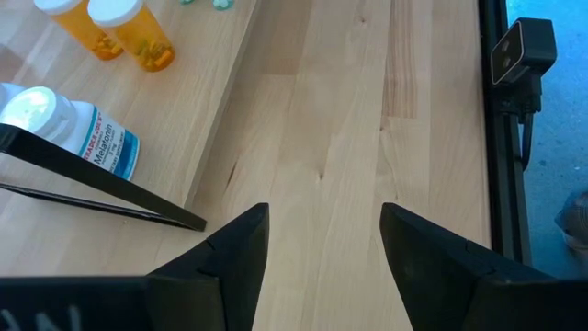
From the camera's perspective on the wrist, up or down to point at the small white-capped white medicine bottle at pixel (6,90)?
Answer:
up
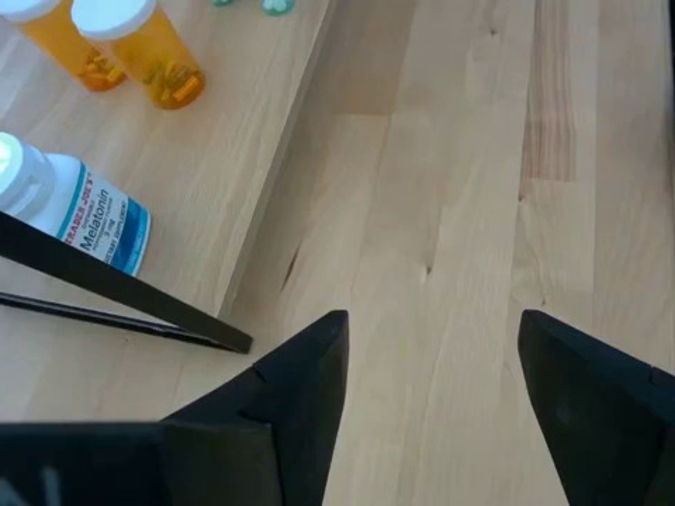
From the camera's perspective on the wrist, up or down to point at the white bottle at pixel (41,187)?
Answer:
up
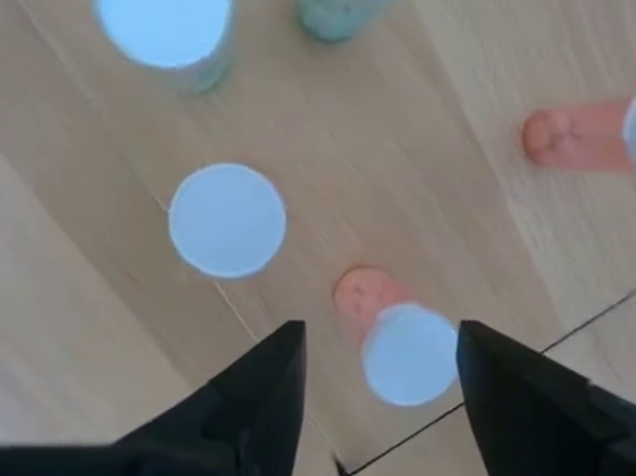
From the camera's perspective on the wrist, up or down to point at the white cap at pixel (226,212)?
Answer:
up
